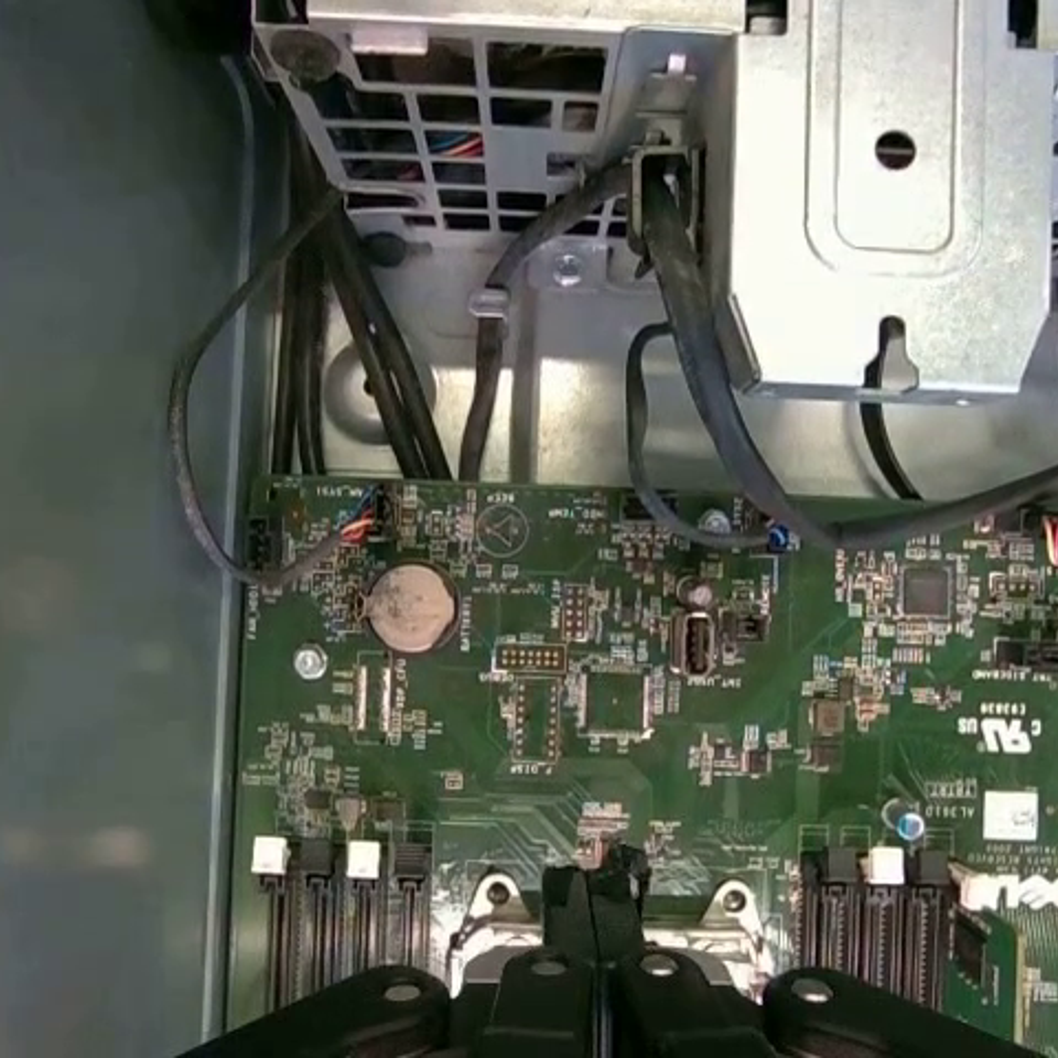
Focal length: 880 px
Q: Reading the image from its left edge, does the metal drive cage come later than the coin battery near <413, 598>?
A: yes
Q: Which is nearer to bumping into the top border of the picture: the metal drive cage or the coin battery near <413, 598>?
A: the metal drive cage
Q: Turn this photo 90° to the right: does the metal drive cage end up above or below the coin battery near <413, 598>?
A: below
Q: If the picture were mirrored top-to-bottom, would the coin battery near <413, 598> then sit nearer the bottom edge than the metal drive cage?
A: no
